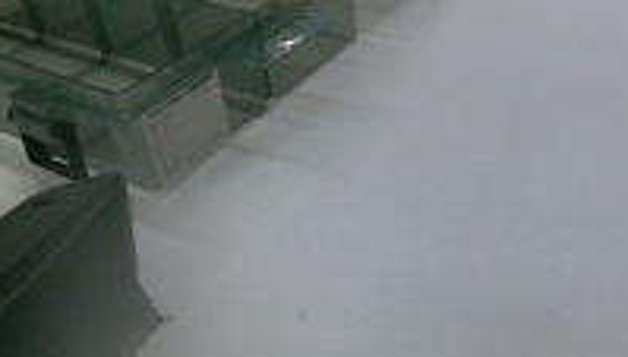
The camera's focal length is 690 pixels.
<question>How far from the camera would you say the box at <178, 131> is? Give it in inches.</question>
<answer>Roughly 9.4 in from the viewpoint.</answer>
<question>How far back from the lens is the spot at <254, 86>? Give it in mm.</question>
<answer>Approximately 263 mm.</answer>
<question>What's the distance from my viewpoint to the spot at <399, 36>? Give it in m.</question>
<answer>0.309 m from the camera.</answer>
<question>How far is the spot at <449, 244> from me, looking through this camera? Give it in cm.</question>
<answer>Estimated at 20.3 cm.</answer>
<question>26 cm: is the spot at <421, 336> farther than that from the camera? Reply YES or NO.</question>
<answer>NO</answer>
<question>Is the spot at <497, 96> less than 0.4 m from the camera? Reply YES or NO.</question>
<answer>YES</answer>
